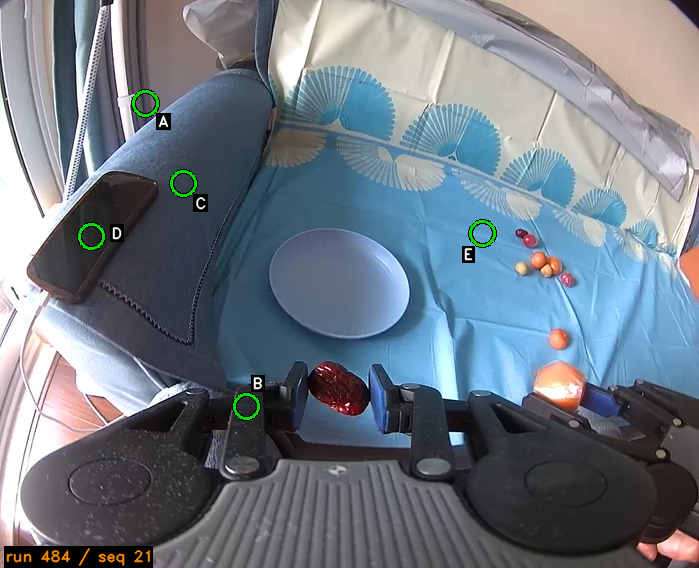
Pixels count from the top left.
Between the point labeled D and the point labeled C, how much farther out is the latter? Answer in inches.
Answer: 4.3 inches
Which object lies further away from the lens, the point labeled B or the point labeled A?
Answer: the point labeled A
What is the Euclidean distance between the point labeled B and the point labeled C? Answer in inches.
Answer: 13.4 inches
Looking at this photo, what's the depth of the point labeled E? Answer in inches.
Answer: 24.4 inches
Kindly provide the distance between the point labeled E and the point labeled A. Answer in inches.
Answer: 41.6 inches
